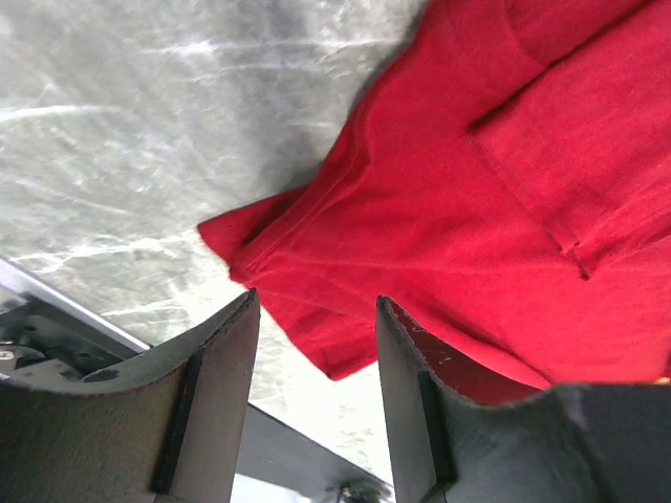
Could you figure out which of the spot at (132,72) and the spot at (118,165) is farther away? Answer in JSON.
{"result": "spot at (118,165)"}

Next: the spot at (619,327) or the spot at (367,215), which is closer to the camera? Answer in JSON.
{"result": "spot at (367,215)"}

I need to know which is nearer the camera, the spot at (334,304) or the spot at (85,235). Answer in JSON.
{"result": "spot at (85,235)"}

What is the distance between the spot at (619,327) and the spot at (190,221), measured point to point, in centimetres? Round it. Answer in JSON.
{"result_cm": 42}

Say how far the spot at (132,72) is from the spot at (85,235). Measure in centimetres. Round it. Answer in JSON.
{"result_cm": 10}

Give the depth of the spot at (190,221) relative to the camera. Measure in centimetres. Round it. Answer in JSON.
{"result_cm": 22}

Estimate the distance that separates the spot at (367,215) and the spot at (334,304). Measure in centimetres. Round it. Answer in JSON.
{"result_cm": 8}

